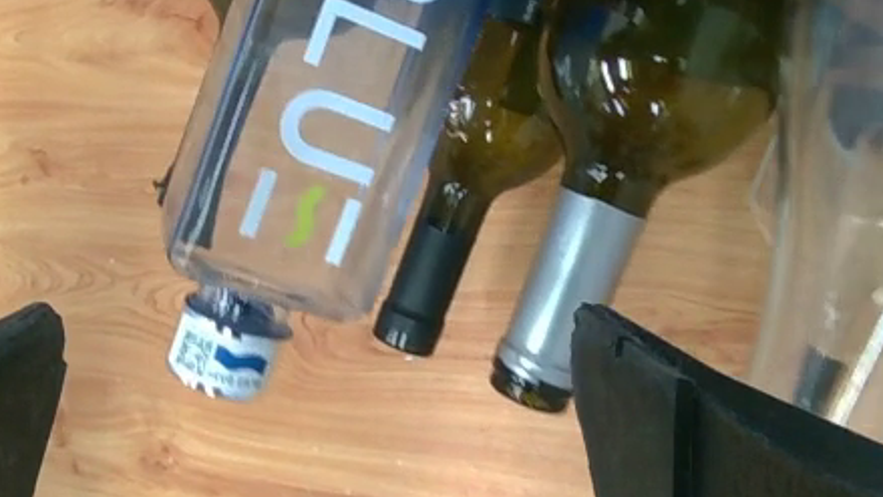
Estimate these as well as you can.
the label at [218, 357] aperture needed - 2.0 centimetres
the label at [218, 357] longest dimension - 2.9 centimetres
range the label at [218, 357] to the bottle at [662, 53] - 15.5 centimetres
